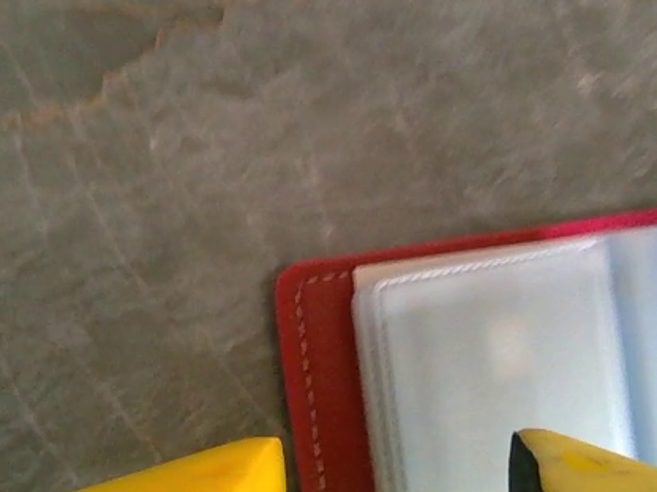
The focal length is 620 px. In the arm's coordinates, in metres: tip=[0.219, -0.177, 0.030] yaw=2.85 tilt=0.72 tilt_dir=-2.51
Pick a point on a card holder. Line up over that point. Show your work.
Card holder: pixel (311, 391)
Where the gripper would land: (347, 441)
Offset right in the picture ≈ -0.006 m
Offset up in the picture ≈ 0.009 m
Picture right, in the arm's axes = (cos(yaw), sin(yaw)) = (cos(2.85), sin(2.85)) = (-0.958, 0.287)
Picture up, in the arm's axes = (-sin(yaw), cos(yaw)) = (-0.287, -0.958)
Move = offset right × picture right + offset up × picture up = -0.006 × (-0.958, 0.287) + 0.009 × (-0.287, -0.958) = (0.003, -0.010) m
Target = tip + move = (0.219, -0.177) + (0.003, -0.010) = (0.222, -0.187) m
Length of the move = √(0.003² + (-0.010)²) = 0.010 m
Already lined up (within 0.02 m)? 0.010 < 0.02, so yes
